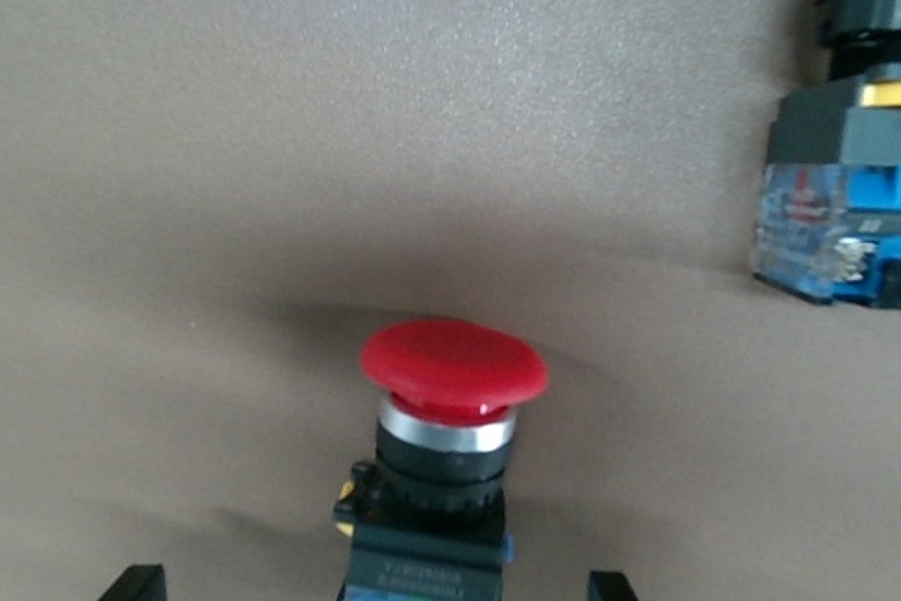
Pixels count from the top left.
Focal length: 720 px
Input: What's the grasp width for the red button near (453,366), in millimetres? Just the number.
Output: 37
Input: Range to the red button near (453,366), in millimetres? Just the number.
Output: 143
